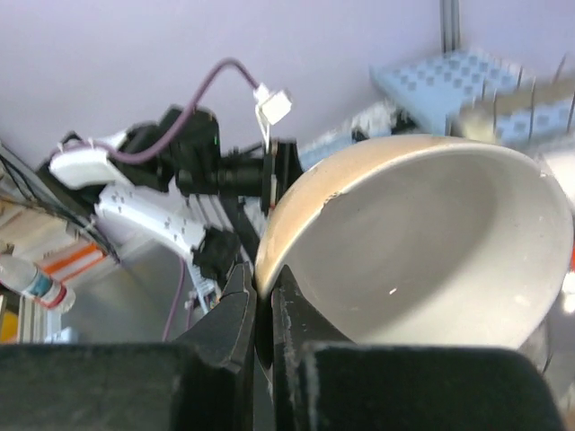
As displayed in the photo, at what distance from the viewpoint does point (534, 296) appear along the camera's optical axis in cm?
15.4

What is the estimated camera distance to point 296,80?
36.32 inches

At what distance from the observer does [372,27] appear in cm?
92.0

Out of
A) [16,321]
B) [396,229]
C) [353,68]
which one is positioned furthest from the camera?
[16,321]

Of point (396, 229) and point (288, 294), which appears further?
point (396, 229)

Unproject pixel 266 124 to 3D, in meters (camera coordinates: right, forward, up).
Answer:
(-0.026, 0.475, 0.111)

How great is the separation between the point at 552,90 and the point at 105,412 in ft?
1.52

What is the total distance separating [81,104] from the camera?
755 mm

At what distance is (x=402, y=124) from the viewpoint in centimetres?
87.7

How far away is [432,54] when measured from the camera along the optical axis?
1.04m

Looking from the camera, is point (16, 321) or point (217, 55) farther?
point (16, 321)

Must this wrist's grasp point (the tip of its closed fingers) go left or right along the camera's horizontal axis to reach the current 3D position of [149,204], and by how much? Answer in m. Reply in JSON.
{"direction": "left", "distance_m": 0.242}

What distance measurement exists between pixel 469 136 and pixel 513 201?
23.4cm

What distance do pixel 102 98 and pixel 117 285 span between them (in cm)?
42.7

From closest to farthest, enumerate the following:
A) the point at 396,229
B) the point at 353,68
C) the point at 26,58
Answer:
1. the point at 396,229
2. the point at 26,58
3. the point at 353,68

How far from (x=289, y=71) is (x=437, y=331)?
0.82 m

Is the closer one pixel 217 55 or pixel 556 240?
pixel 556 240

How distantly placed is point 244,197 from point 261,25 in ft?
1.59

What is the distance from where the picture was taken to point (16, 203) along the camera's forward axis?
0.81 metres

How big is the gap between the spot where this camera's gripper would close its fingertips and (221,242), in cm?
55.6

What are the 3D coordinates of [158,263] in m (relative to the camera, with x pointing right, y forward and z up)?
(-0.305, 0.900, -0.113)

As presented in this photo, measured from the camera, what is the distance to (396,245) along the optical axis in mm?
180

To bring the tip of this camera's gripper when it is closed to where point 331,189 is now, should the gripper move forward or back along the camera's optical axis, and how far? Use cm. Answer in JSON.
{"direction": "back", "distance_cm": 3.9}

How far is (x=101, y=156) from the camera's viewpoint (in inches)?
20.61

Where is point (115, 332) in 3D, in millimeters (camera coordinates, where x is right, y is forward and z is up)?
(-372, 815, -253)

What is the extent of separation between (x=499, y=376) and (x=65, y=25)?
32.81 inches

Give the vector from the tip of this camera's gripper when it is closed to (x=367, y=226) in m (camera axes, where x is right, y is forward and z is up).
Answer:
(0.044, 0.025, 0.015)
